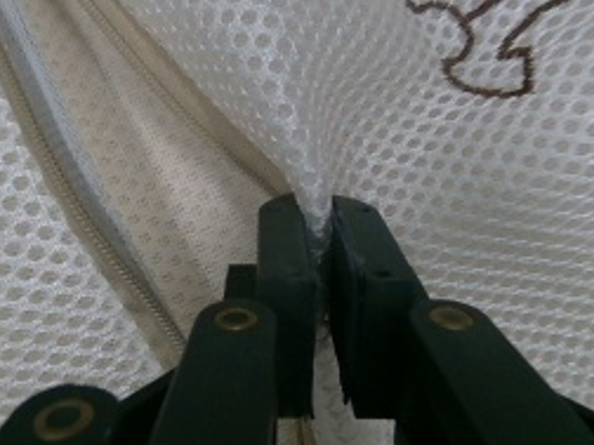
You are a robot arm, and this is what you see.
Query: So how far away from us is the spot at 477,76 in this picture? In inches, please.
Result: 5.0 inches
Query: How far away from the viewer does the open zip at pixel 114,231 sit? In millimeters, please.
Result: 112 millimeters
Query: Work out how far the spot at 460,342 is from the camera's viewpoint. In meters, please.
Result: 0.067 meters
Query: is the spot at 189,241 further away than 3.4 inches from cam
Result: Yes
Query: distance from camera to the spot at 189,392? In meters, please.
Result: 0.058 meters
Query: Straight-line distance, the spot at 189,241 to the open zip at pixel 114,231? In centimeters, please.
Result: 1.7 centimeters
